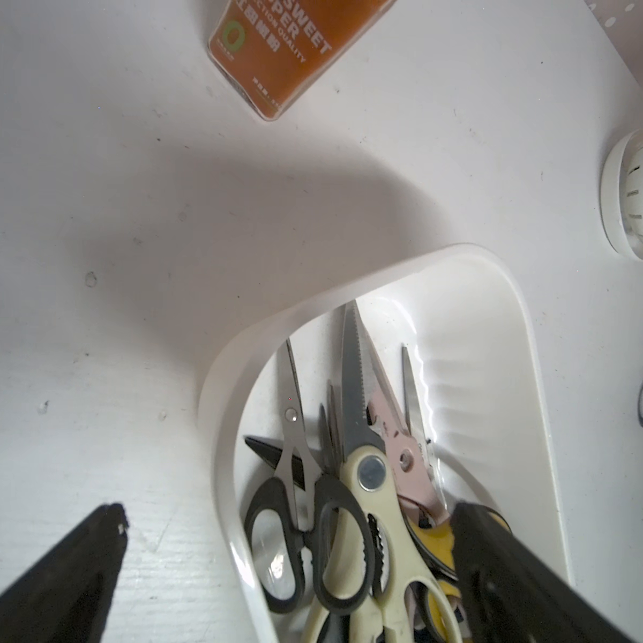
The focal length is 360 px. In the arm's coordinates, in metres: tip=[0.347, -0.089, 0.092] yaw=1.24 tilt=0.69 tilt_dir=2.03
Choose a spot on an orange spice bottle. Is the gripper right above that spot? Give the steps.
Orange spice bottle: pixel (276, 41)
Where the gripper would land: (201, 434)
Error right in the picture ≈ 0.015 m
Error up in the picture ≈ 0.146 m
Picture right, in the arm's axes = (cos(yaw), sin(yaw)) = (cos(1.24), sin(1.24)) = (0.325, 0.946)
Picture up, in the arm's axes = (-sin(yaw), cos(yaw)) = (-0.946, 0.325)
Move = error right · picture right + error up · picture up = 0.015 · (0.325, 0.946) + 0.146 · (-0.946, 0.325) = (-0.133, 0.062) m
Goal = tip + move = (0.347, -0.089) + (-0.133, 0.062) = (0.214, -0.027) m
Distance to move = √((-0.133)² + 0.062²) = 0.147 m
Lined up (within 0.02 m)? 0.147 ≥ 0.02, so no
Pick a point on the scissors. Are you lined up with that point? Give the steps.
Scissors: pixel (276, 494)
Where the gripper would land: (201, 434)
Error right in the picture ≈ 0.033 m
Error up in the picture ≈ -0.030 m
Picture right, in the arm's axes = (cos(yaw), sin(yaw)) = (cos(1.24), sin(1.24)) = (0.325, 0.946)
Picture up, in the arm's axes = (-sin(yaw), cos(yaw)) = (-0.946, 0.325)
Move = error right · picture right + error up · picture up = 0.033 · (0.325, 0.946) + (-0.030) · (-0.946, 0.325) = (0.039, 0.021) m
Goal = tip + move = (0.347, -0.089) + (0.039, 0.021) = (0.386, -0.068) m
Distance to move = √(0.039² + 0.021²) = 0.044 m
Lined up (within 0.02 m)? 0.044 ≥ 0.02, so no
